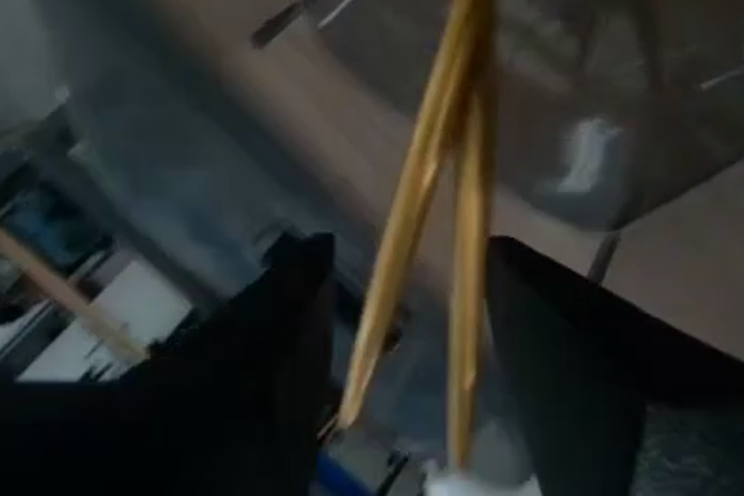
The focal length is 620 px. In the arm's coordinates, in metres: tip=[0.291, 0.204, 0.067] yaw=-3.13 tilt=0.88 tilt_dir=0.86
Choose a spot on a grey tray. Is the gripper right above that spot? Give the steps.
Grey tray: pixel (669, 38)
Where the gripper would land: (479, 198)
Offset right in the image ≈ 0.012 m
Offset up in the image ≈ 0.007 m
Image right, in the arm's axes = (cos(yaw), sin(yaw)) = (cos(-3.13), sin(-3.13)) = (-1.000, -0.012)
Image up, in the arm's axes = (-sin(yaw), cos(yaw)) = (0.012, -1.000)
Move = offset right × image right + offset up × image up = 0.012 × (-1.000, -0.012) + 0.007 × (0.012, -1.000) = (-0.012, -0.007) m
Target = tip + move = (0.291, 0.204) + (-0.012, -0.007) = (0.279, 0.197) m
Distance to move = √((-0.012)² + (-0.007)²) = 0.014 m
Lined up (within 0.02 m)? 0.014 < 0.02, so yes
